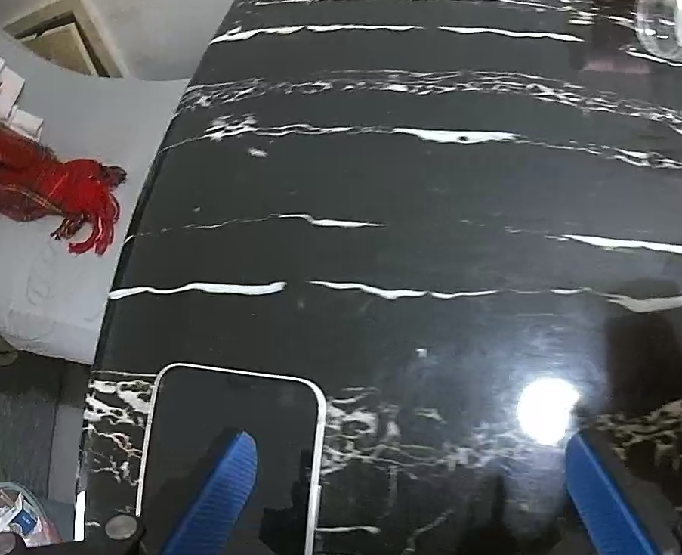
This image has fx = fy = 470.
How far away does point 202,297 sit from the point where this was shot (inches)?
About 8.0 in.
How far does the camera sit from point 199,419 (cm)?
About 17.2 cm.
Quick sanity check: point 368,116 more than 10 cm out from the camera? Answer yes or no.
Yes.
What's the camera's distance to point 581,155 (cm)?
About 20.8 cm.
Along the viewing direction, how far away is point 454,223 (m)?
About 0.200 m.
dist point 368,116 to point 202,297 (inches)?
About 4.9 in.
